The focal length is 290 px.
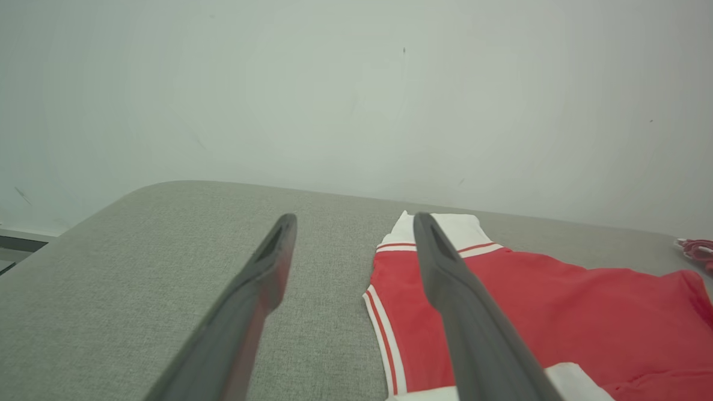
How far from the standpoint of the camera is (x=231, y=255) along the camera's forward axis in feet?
1.008

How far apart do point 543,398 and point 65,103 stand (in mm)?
887

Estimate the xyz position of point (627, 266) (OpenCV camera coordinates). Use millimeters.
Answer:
(372, 90, 387)

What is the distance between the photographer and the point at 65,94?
0.589m

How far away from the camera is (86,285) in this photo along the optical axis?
25.2cm

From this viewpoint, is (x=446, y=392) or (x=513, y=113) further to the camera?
(x=513, y=113)

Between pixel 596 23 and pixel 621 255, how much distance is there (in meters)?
0.456

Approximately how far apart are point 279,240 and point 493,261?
0.306 meters

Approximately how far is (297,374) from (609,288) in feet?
1.188

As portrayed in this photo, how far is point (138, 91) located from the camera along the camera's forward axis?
23.35 inches

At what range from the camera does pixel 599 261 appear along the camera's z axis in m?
0.387

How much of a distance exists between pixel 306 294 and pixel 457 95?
526 mm

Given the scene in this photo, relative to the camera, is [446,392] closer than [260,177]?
Yes

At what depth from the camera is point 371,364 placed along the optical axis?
0.708 ft

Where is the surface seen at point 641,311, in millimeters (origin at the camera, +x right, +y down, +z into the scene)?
(313, 121, 303)

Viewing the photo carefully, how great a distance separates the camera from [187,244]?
31.7 centimetres

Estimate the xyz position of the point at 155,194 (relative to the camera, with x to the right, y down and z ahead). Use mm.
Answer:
(-302, -9, 431)

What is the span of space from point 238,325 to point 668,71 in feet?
2.999

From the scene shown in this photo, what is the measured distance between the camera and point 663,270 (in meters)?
0.392

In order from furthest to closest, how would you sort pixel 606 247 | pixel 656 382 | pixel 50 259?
pixel 606 247 → pixel 50 259 → pixel 656 382

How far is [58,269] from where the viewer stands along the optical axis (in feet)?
0.881

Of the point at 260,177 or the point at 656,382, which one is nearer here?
the point at 656,382

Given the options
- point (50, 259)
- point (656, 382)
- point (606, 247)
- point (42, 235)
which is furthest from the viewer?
point (42, 235)
